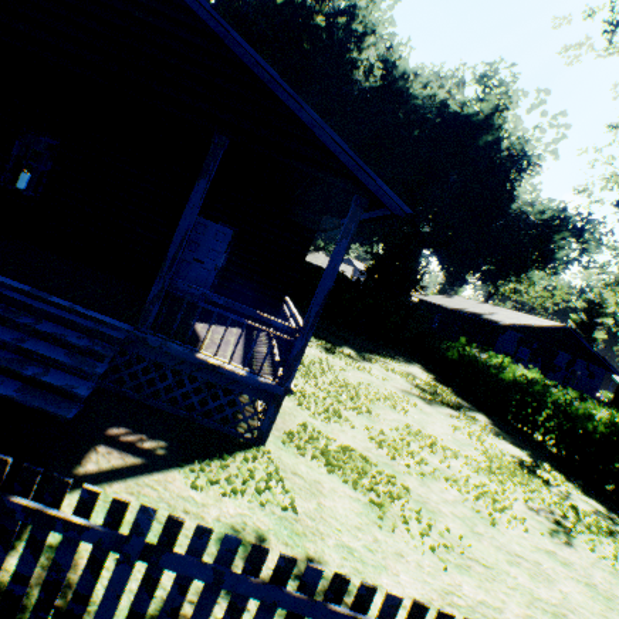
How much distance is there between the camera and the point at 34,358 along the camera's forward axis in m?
7.22

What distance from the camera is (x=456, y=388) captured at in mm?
25233

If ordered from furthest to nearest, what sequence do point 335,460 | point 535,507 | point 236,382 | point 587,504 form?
point 587,504 > point 535,507 > point 335,460 > point 236,382

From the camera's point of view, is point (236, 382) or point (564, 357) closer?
point (236, 382)

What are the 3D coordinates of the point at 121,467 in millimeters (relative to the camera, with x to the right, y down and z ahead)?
(-2264, 1862, 5629)

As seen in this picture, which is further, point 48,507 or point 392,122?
point 392,122

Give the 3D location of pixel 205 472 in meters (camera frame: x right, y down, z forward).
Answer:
(-1.41, 2.14, 6.36)

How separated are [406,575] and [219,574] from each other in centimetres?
387

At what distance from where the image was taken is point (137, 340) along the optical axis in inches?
290

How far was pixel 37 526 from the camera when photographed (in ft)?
9.51

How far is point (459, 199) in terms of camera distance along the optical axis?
37656 mm

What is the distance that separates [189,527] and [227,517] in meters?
0.58

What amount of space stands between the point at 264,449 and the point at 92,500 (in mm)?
4901

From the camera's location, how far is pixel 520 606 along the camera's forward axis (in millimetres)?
6611

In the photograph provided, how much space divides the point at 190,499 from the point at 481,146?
38471mm

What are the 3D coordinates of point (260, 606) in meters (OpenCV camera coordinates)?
(-0.33, 1.91, 3.20)

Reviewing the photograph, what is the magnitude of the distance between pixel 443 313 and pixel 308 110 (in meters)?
47.2

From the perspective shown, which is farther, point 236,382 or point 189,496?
point 236,382

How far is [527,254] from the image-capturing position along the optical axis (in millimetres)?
43005

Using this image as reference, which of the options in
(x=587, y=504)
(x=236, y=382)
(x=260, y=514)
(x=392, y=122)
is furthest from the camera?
(x=392, y=122)

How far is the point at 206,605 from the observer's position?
10.3ft

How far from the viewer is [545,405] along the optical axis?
19110mm

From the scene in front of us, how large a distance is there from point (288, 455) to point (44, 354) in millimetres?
4163
